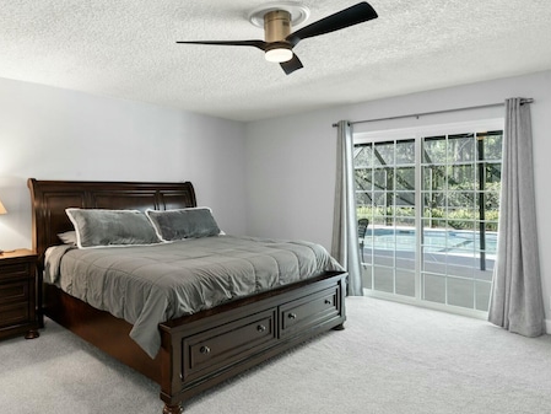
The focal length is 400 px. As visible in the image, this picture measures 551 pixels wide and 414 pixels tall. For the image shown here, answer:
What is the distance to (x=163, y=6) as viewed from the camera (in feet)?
7.56

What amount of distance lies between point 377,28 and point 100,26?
1.91 meters

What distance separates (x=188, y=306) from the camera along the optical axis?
251cm

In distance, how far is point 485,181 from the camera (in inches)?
172

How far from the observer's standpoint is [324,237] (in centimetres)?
541

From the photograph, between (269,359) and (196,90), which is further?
(196,90)

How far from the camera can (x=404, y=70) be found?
3811mm

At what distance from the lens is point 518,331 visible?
12.9 ft

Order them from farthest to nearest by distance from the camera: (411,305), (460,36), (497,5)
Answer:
(411,305) > (460,36) > (497,5)

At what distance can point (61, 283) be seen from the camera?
3.32m

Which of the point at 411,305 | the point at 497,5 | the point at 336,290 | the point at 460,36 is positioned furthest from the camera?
the point at 411,305

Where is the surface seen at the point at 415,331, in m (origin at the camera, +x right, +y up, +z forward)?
(1.28, -1.15, 3.92)

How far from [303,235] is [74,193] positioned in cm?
303

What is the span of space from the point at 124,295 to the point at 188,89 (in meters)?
2.45

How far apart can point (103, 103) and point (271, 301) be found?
305 cm

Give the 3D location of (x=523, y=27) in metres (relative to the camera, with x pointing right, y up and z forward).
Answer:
(1.69, 1.24, 2.91)

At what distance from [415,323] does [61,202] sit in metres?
3.79

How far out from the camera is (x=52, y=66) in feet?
10.8

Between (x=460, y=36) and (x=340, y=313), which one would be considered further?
(x=340, y=313)

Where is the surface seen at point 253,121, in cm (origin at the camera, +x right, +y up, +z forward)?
(-36, 134, 613)

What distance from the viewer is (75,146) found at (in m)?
4.16

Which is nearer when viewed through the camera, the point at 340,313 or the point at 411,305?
the point at 340,313

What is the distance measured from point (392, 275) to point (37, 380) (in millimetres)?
3917
